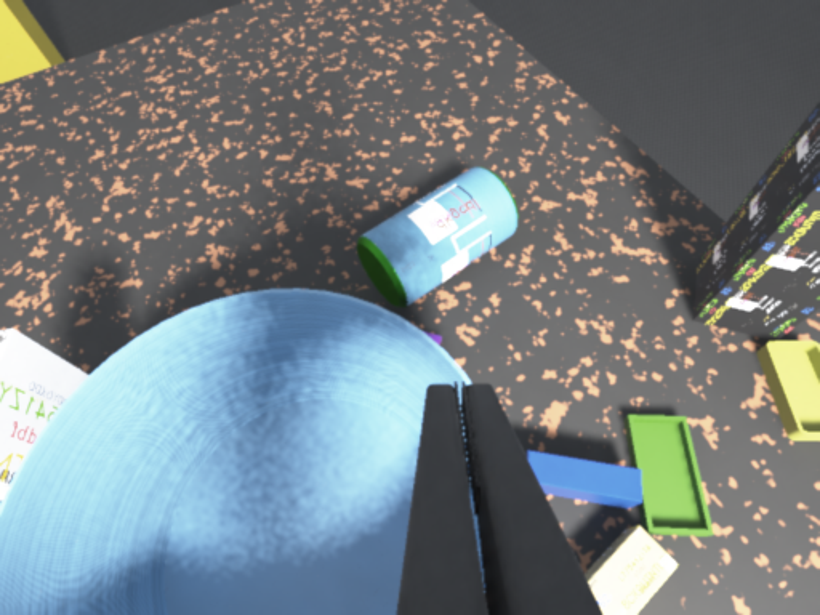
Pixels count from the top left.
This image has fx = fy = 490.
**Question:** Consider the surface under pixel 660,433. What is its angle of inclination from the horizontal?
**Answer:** 0 degrees.

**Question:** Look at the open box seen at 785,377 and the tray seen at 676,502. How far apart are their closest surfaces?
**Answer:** 7 centimetres.

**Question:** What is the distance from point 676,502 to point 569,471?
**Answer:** 8 centimetres.

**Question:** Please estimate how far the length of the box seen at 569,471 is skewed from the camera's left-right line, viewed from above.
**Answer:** 11 degrees.

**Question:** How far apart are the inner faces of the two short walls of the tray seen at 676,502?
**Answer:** 7 centimetres.

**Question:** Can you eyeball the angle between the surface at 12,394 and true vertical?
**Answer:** 0 degrees.

